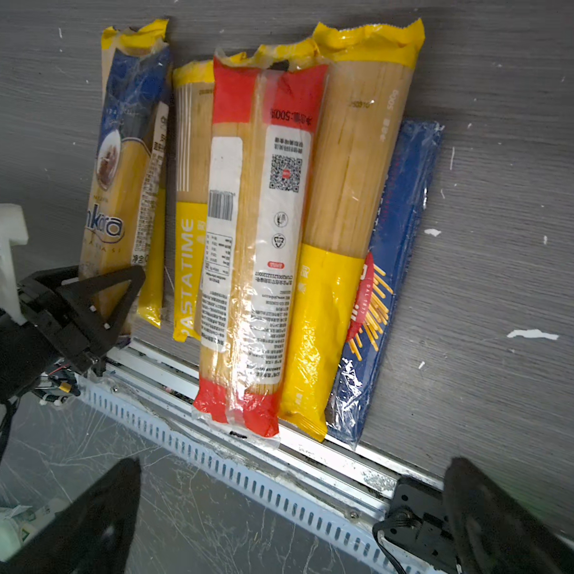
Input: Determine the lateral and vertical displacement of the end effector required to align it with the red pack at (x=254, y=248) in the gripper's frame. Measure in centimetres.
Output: left: 3.9, up: 0.2
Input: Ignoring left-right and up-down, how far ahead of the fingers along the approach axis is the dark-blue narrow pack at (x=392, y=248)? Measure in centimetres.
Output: 19.0
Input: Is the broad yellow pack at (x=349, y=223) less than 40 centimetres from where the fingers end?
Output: Yep.
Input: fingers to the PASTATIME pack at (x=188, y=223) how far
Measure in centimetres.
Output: 29.3
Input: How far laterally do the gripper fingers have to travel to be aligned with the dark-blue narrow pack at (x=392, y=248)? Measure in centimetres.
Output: right: 7.3
